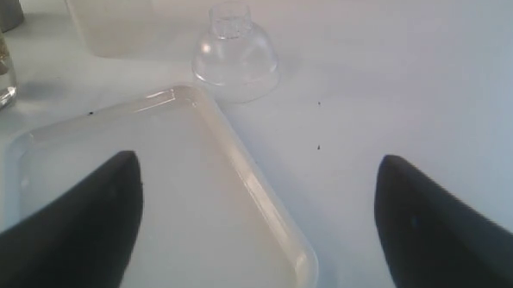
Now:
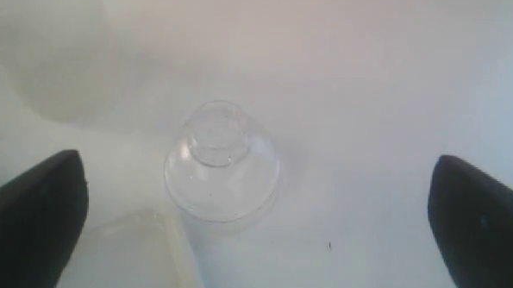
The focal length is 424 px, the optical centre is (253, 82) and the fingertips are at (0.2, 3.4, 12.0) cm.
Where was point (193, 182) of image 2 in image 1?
[214, 67]
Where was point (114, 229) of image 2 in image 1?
[155, 94]
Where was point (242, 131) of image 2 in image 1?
[247, 11]
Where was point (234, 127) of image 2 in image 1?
[241, 9]
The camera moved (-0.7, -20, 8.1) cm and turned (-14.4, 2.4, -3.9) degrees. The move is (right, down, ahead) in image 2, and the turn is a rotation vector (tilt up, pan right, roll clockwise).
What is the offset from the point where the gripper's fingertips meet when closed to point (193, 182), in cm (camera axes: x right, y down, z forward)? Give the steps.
Same point in image 1: (214, 67)
Lens distortion: small
Without the rotation = (214, 67) rotated by (14.4, -2.4, 3.9) degrees = (199, -47)
Shift in y = -47 - 182 = -229 px
Pixels from centre = -47 - 82 = -129 px
Depth = (focal length * move down - pixels from centre * move ahead) / shift = (424 * (-20) - (-129) * 8.1) / (-229) = (-8480 - (-1044.9)) / (-229) = -7435.1 / (-229) = 32.5 cm
Right of the camera = (x - centre x) * depth / focal length = (193 - 253) * 32.5 / 424 = -4.6 cm
Down from the camera = (y - centre y) * depth / focal length = (182 - 82) * 32.5 / 424 = 7.7 cm
From the fingertips = (right, down, depth) - fingertips = (-4.6, 7.7, 32.5) - (0.2, 3.4, 12.0) = (-4.8, 4.3, 20.5) cm
Is that point where the fingertips would close? no
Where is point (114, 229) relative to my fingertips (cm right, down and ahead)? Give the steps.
Same point in image 1: (155, 94)
Lens distortion: small
Without the rotation = (155, 94) rotated by (14.4, -2.4, 3.9) degrees = (136, -22)
Shift in y = -22 - 229 = -251 px
Pixels from centre = -22 - 82 = -104 px
Depth = (focal length * move down - pixels from centre * move ahead) / shift = (424 * (-20) - (-104) * 8.1) / (-251) = (-8480 - (-842.4)) / (-251) = -7637.6 / (-251) = 30.4 cm
Right of the camera = (x - centre x) * depth / focal length = (114 - 253) * 30.4 / 424 = -10.0 cm
Down from the camera = (y - centre y) * depth / focal length = (229 - 82) * 30.4 / 424 = 10.5 cm
From the fingertips = (right, down, depth) - fingertips = (-10.0, 10.5, 30.4) - (0.2, 3.4, 12.0) = (-10.2, 7.1, 18.4) cm
Is that point where the fingertips would close? no
